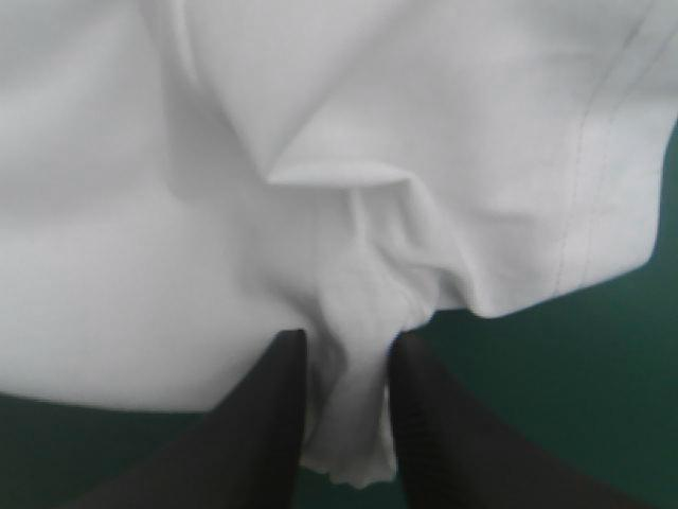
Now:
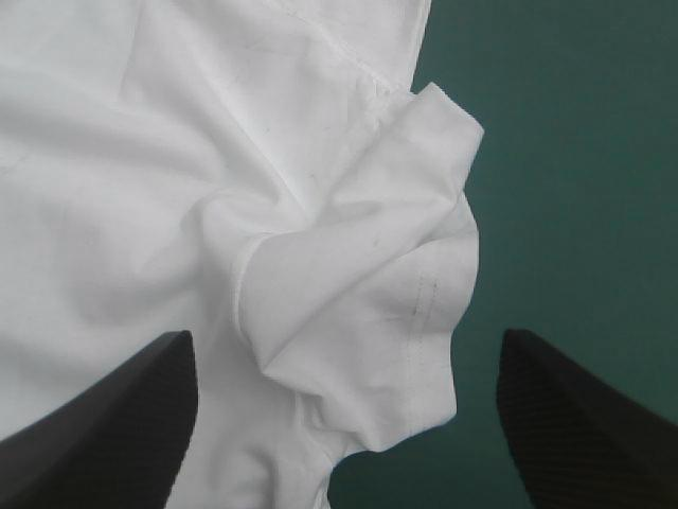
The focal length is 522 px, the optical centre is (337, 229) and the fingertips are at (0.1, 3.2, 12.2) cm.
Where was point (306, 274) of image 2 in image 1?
out of view
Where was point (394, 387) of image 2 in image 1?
[539, 214]
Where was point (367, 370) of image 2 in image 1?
[488, 179]
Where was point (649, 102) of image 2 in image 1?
out of view
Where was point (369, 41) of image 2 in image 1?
out of view
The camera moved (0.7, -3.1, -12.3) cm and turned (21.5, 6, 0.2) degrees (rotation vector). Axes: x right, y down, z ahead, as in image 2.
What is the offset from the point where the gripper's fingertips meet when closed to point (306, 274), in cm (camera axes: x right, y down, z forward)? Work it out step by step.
Match in image 1: out of view, so can't triangulate
Estimated depth ~ 20.9 cm
Right of the camera = (x - centre x) * depth / focal length = (306 - 337) * 20.9 / 522 = -1.2 cm
Down from the camera = (y - centre y) * depth / focal length = (274 - 229) * 20.9 / 522 = 1.8 cm
From the fingertips = (right, down, depth) - fingertips = (-1.2, 1.8, 20.9) - (0.1, 3.2, 12.2) = (-1.3, -1.4, 8.7) cm
Between the fingers? no
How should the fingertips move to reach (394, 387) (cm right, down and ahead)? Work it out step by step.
Match in image 1: (539, 214)
Lens distortion: small
Corrected for the turn = (539, 214) rotated by (-21.5, -6, -0.2) degrees = (488, 414)
Disparity in x = 488 - 394 = 94 px
Pixels from centre = 488 - 337 = 151 px
Depth = (focal length * move right - pixels from centre * move ahead) / disparity = (522 * 0.7 - 151 * (-12.3)) / 94 = (365.4 - (-1857.3)) / 94 = 2222.7 / 94 = 23.6 cm
Right of the camera = (x - centre x) * depth / focal length = (394 - 337) * 23.6 / 522 = 2.6 cm
Down from the camera = (y - centre y) * depth / focal length = (387 - 229) * 23.6 / 522 = 7.1 cm
From the fingertips = (right, down, depth) - fingertips = (2.6, 7.1, 23.6) - (0.1, 3.2, 12.2) = (2.5, 3.9, 11.4) cm
Between the fingers? no
